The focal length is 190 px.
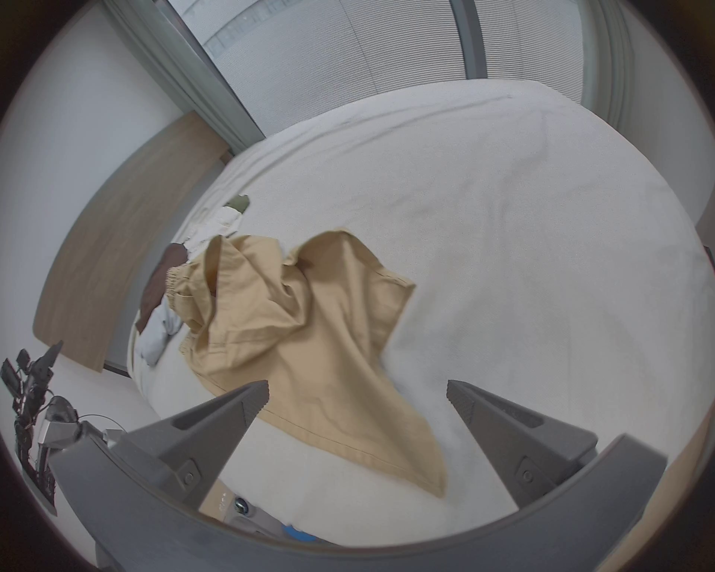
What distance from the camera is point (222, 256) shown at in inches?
9.78

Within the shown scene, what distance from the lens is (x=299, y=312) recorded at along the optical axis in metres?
0.23

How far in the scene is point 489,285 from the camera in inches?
6.97

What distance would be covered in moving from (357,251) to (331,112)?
988 millimetres

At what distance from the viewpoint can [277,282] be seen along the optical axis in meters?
0.24

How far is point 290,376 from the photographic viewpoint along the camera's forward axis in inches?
8.23

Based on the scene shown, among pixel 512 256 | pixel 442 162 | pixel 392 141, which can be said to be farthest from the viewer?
pixel 392 141

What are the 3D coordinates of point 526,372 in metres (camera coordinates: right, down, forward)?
(0.152, 0.077, 0.130)

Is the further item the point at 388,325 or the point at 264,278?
the point at 264,278

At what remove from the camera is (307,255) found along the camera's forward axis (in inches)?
8.79

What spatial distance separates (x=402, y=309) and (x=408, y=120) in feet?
1.75

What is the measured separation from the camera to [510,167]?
9.30 inches

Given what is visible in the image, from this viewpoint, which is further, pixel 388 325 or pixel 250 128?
pixel 250 128

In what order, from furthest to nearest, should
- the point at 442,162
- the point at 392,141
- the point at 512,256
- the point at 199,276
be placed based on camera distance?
the point at 392,141
the point at 442,162
the point at 199,276
the point at 512,256

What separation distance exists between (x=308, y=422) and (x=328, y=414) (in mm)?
28

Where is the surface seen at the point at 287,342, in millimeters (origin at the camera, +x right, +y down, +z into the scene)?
(-86, 70, 229)

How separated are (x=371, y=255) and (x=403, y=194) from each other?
13.4 cm

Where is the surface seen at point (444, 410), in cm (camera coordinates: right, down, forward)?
(7.7, 11.0, 14.5)

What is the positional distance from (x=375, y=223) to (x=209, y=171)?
4.565 ft

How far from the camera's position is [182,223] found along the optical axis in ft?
2.66

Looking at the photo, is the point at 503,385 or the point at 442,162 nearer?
the point at 503,385

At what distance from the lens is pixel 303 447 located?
0.17 metres

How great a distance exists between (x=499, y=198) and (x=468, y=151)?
14.6cm
